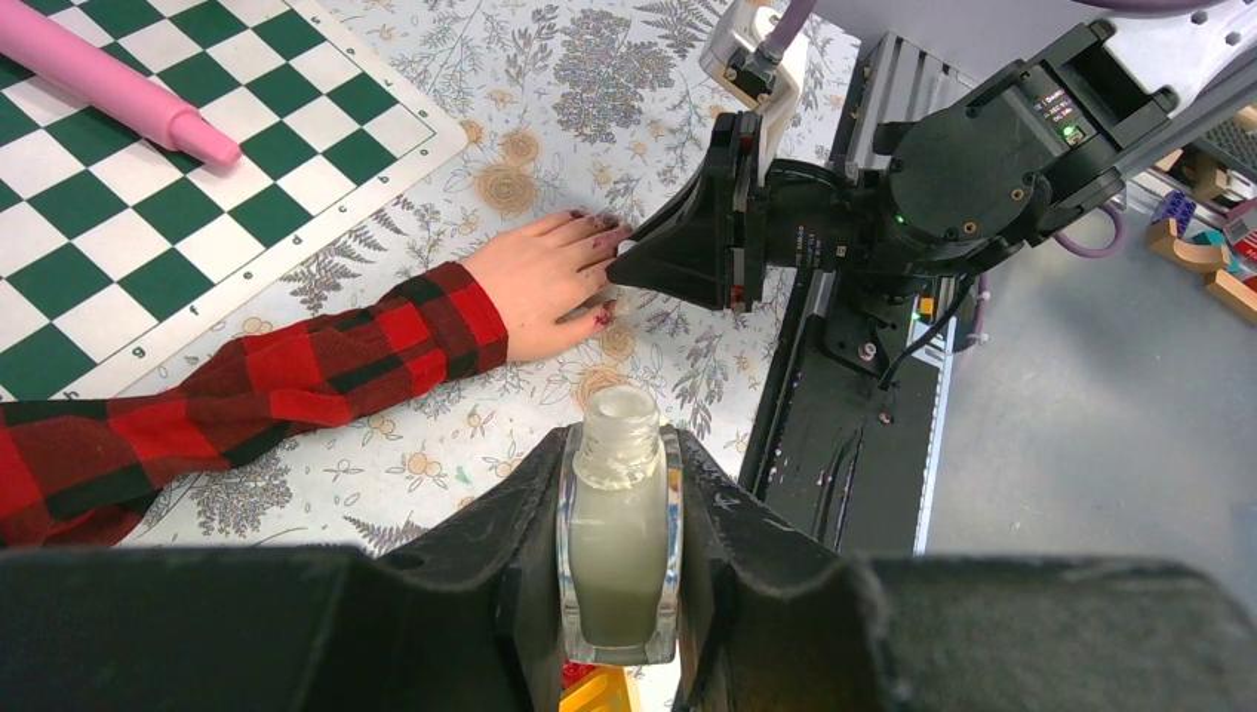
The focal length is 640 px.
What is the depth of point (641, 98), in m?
0.548
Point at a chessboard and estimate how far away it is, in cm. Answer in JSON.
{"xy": [146, 238], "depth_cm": 38.8}
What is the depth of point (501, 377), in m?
0.421
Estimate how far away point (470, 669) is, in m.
0.056
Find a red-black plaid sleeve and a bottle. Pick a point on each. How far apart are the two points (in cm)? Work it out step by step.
Red-black plaid sleeve: pixel (307, 377), depth ≈ 33.5 cm
Bottle: pixel (621, 459), depth ≈ 10.6 cm
Offset in the image plane ≈ 17.0 cm
Depth offset = 33.5 - 10.6 = 22.9 cm
Straight-line distance = √(offset in the image plane² + depth offset²) = √(17.0² + 22.9²) = 28.5 cm
